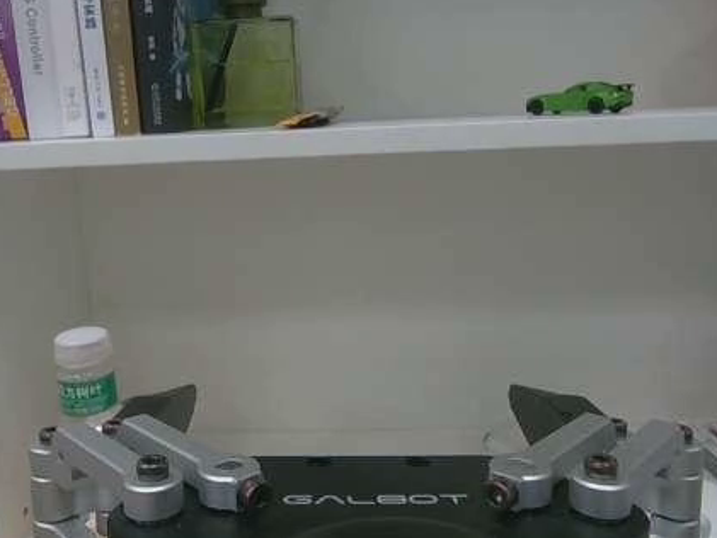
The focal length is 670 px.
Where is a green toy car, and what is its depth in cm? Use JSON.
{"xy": [581, 97], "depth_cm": 51.8}
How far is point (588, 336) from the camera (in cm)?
72.4
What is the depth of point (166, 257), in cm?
73.0
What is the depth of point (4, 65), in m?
0.515
